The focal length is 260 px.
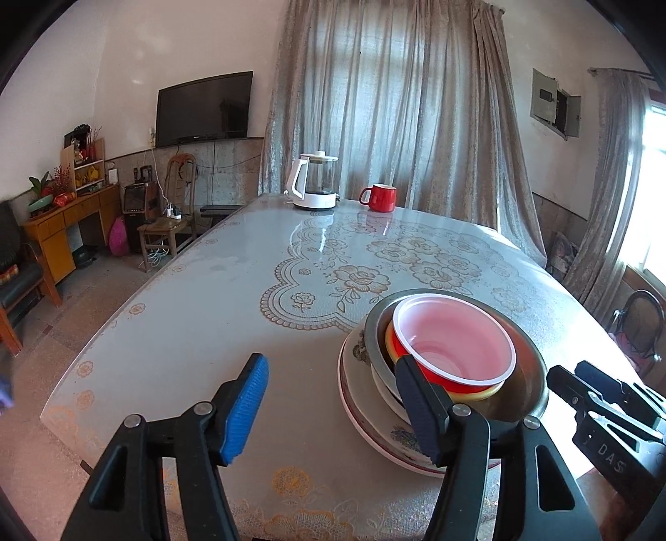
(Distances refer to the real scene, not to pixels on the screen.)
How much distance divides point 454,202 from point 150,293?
6.530 ft

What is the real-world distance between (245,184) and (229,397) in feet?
7.278

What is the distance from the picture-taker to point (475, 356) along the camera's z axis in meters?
0.214

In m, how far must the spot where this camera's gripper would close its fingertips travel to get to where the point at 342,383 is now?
0.077

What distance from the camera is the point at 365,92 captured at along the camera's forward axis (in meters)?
1.462

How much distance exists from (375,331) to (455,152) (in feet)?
6.398

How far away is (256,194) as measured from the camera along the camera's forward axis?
6.571 ft

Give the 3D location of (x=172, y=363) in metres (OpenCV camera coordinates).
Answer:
(-0.164, 0.075, 0.220)

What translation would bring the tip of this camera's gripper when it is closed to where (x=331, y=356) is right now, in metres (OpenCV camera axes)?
(0.001, 0.033, 0.132)

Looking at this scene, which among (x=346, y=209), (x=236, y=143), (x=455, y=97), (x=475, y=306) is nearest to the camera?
(x=475, y=306)

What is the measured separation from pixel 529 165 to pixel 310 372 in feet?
8.919

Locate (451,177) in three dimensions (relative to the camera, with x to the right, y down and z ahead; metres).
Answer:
(0.906, -0.861, 1.646)

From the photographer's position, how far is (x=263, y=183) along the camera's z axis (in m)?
1.888

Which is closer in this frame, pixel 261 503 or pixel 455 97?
pixel 261 503

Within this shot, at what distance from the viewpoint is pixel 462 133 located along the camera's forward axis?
4.853 feet

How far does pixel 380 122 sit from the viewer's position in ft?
5.181

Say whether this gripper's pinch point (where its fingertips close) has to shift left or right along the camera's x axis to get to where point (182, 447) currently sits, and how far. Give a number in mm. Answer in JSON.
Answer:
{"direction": "left", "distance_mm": 40}

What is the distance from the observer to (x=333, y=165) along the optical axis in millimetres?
699

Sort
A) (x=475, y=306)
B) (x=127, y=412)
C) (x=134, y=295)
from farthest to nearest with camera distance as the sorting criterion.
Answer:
1. (x=134, y=295)
2. (x=475, y=306)
3. (x=127, y=412)

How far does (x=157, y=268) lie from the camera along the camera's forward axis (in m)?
1.886

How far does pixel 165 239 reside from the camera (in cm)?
197.5

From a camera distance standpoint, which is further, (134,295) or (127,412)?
(134,295)

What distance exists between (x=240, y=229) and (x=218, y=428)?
550 mm

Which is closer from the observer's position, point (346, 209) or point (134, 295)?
point (134, 295)

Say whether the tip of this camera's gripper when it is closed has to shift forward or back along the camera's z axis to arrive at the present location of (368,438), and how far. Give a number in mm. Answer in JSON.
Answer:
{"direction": "forward", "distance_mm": 29}

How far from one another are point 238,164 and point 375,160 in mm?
1125

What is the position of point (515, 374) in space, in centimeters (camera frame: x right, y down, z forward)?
(17.3, 7.8, 18.5)
